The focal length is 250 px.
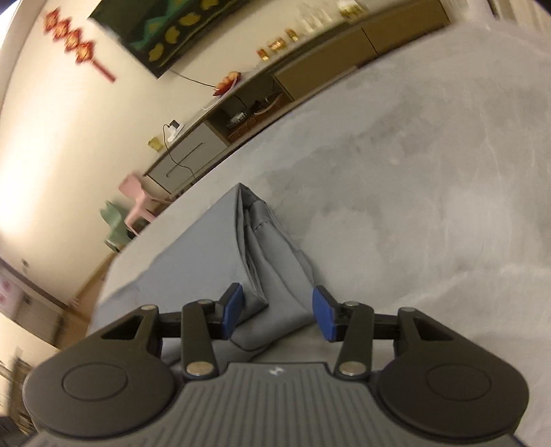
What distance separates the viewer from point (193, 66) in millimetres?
1429

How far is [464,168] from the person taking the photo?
6.91 inches

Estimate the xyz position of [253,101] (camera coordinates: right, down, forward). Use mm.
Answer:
(-154, -914, 1594)

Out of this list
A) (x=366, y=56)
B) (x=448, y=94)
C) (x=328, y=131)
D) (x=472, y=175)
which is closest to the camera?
(x=472, y=175)

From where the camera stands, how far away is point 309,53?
44.65 inches

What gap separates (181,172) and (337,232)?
1689 mm

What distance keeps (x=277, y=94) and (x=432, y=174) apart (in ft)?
4.960

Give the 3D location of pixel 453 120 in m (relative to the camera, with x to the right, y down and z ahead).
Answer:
(0.193, -0.125, 0.211)

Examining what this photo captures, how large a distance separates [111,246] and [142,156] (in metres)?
1.033

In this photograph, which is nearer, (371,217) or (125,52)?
(371,217)

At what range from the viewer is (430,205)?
0.183 meters

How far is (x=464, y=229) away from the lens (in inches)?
5.99

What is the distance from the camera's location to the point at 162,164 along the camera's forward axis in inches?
64.24

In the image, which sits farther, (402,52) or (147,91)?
(147,91)

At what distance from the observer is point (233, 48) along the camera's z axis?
1.364 m

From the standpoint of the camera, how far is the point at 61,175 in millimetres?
1902

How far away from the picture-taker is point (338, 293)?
0.198m

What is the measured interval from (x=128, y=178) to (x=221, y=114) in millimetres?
1108

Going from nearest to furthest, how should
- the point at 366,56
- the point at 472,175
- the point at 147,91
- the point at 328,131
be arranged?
the point at 472,175, the point at 328,131, the point at 366,56, the point at 147,91

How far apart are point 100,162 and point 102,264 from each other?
170.0cm

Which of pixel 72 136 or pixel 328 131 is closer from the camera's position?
pixel 328 131

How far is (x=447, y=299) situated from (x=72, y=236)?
360.5 cm

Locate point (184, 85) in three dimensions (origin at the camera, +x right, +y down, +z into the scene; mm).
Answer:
(-655, -1067, 1527)
